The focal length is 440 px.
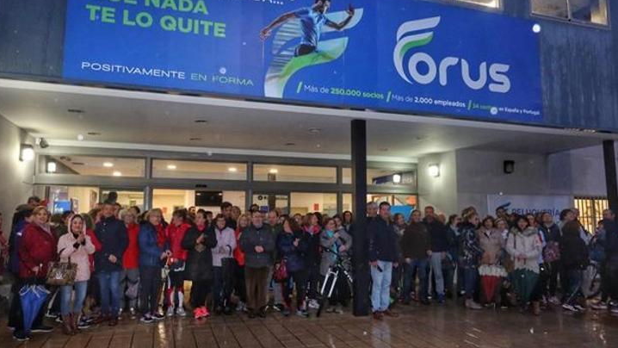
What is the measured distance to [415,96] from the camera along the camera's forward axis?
7.86m

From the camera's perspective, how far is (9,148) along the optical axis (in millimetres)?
7837

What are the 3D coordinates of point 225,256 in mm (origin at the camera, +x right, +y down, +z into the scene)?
(-1357, 1326, 7110)

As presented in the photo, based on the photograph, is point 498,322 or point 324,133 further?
point 324,133

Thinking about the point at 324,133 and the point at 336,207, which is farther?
the point at 336,207

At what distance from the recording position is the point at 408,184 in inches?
468

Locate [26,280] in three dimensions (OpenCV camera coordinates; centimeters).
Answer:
(-359, 135, 547)

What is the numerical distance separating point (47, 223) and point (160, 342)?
2.22 meters

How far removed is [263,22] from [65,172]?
5.68 m

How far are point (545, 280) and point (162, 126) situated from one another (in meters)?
7.56

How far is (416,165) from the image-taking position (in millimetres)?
12077

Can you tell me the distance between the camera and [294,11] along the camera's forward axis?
286 inches

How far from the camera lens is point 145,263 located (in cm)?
655

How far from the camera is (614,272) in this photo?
7.89 meters

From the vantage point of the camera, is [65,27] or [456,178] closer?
[65,27]

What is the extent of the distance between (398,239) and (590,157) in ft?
24.9

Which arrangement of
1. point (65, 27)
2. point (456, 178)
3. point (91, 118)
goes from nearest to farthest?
point (65, 27) < point (91, 118) < point (456, 178)

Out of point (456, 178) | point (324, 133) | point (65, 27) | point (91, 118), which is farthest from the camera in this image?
point (456, 178)

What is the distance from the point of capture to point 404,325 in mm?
6637

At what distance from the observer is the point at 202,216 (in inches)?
271

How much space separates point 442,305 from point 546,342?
2374 millimetres

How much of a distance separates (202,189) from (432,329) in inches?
235

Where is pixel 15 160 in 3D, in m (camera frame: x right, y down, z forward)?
(-5.53, -0.25, 8.10)
